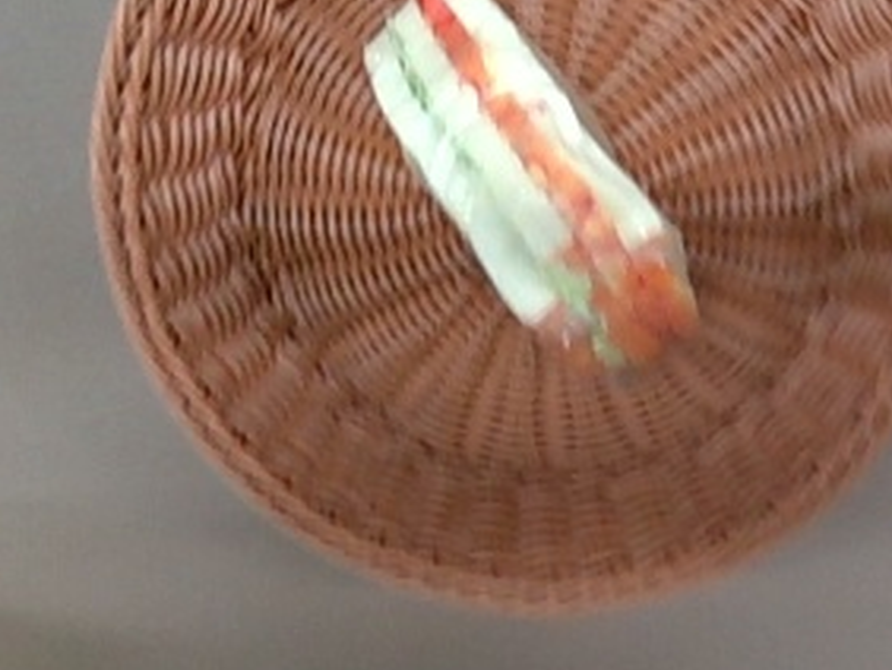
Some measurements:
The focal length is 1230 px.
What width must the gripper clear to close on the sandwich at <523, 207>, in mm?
~48 mm
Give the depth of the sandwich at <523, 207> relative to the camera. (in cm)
~34.6 cm
